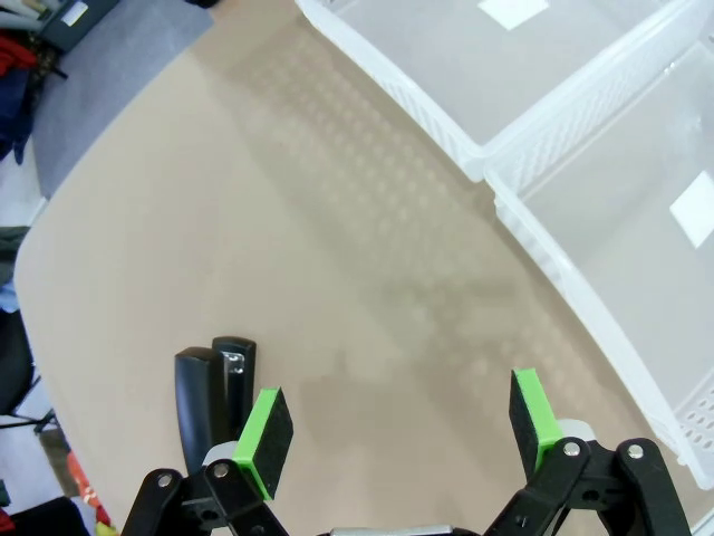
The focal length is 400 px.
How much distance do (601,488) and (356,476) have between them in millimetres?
197

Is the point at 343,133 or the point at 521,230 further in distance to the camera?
the point at 343,133

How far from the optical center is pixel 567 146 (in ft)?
0.744

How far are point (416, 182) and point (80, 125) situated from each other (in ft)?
7.000

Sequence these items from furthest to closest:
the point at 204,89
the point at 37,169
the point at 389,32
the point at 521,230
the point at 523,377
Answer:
the point at 37,169 → the point at 204,89 → the point at 389,32 → the point at 521,230 → the point at 523,377

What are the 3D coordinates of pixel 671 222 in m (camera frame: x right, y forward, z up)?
(0.213, 0.215, 0.035)

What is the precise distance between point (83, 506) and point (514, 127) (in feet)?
6.462

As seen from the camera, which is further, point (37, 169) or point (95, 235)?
point (37, 169)

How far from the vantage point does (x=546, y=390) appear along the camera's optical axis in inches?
9.02

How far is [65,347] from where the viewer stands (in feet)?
1.067

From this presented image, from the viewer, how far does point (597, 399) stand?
0.720ft

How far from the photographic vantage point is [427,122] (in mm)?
225

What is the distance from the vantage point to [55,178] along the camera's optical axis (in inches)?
64.84

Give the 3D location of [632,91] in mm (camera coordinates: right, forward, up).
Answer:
(195, 219, 130)

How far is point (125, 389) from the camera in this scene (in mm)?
301

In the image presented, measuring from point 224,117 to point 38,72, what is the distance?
101.86 inches

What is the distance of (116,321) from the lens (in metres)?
0.310

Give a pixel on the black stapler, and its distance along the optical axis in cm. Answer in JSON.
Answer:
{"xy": [201, 392], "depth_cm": 22.1}
